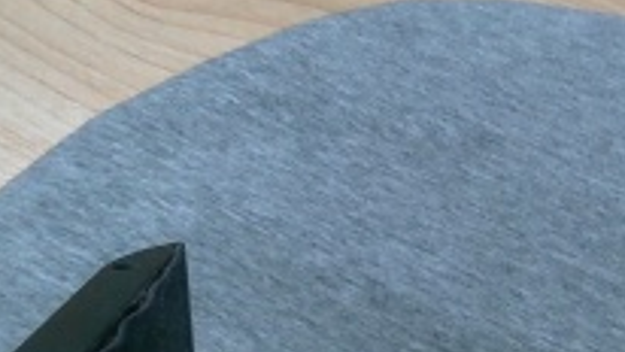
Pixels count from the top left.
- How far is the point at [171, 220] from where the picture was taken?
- 14.3 centimeters.
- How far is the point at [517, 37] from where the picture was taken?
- 16.7 centimeters.
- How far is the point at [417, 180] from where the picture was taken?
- 14.8 centimeters.
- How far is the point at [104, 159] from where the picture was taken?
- 15.0 centimeters.
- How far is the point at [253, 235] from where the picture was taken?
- 14.1 centimeters.
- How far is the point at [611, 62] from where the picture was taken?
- 16.1 centimeters.
